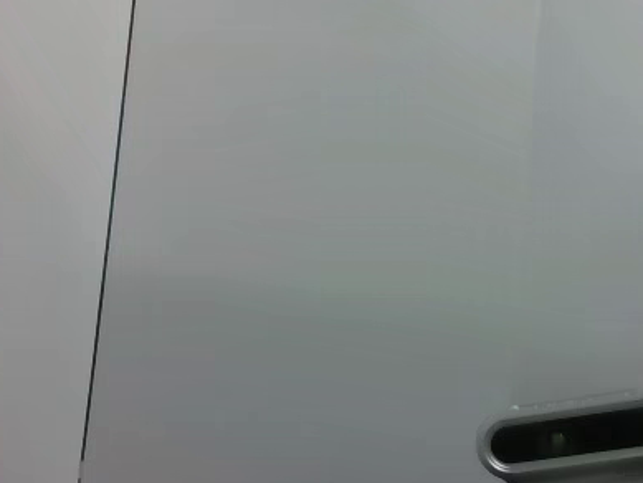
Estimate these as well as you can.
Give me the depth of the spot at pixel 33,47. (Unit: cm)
Approximately 87.8 cm
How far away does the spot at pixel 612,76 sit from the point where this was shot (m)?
Approximately 0.979 m
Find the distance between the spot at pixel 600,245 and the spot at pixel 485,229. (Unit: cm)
Approximately 10.9 cm
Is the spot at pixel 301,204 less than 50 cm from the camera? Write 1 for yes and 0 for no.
0
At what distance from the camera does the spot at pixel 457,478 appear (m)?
Approximately 0.927 m
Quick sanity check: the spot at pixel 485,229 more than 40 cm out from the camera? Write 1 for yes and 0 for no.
1
